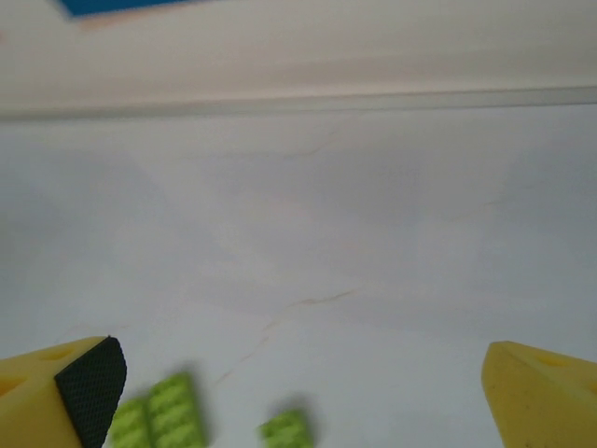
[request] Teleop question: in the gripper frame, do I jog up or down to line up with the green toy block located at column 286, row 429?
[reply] For pointing at the green toy block located at column 286, row 429, the required vertical shift in the gripper frame is down.
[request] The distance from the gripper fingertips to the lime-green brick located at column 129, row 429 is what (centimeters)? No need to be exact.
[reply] I estimate 29 cm.
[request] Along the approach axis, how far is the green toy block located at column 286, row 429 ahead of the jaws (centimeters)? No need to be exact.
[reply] The green toy block located at column 286, row 429 is 11 cm ahead.
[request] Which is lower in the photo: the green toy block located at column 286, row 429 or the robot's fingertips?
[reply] In the photo, the green toy block located at column 286, row 429 appears lower than the robot's fingertips.
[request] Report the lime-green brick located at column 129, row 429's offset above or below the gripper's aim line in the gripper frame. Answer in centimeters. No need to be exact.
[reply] The TCP, moving up or down in gripper coordinates to center on the lime-green brick located at column 129, row 429, needs to go 22 cm down.
